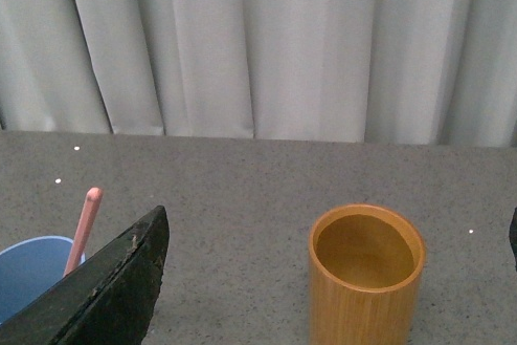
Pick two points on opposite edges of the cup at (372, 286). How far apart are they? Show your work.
Physical span ≈ 7.4 cm
Endpoints: (310, 286), (418, 286)
Span in the image = 418 − 310 = 108 px
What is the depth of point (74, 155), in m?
0.602
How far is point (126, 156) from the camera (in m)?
0.600
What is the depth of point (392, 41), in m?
0.593
